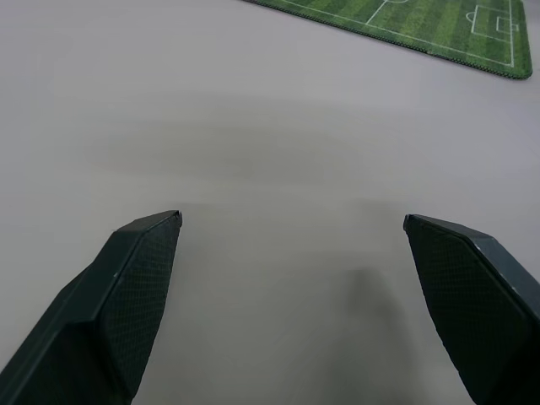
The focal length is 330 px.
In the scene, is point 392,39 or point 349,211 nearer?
point 349,211

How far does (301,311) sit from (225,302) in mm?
23

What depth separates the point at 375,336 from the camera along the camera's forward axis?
0.094 meters

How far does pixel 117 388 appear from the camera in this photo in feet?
0.208

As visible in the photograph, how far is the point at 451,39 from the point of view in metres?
0.246

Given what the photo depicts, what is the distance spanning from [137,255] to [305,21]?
9.31 inches

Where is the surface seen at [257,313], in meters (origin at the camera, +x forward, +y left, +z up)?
(0.097, 0.003, -0.032)

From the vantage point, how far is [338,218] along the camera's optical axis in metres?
0.121

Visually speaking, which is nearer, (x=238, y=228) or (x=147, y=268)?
(x=147, y=268)

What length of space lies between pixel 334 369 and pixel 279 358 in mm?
15

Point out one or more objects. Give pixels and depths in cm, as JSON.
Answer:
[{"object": "mat", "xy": [438, 25], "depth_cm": 26.2}]

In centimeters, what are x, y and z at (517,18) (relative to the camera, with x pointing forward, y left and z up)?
(29.1, -22.0, 16.4)

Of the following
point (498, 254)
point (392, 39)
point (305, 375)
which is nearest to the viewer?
point (498, 254)

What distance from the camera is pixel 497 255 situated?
0.067 metres

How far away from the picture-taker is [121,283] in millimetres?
62

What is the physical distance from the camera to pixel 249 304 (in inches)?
3.86

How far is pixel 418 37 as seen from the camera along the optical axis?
0.790 feet

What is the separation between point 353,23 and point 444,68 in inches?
2.95
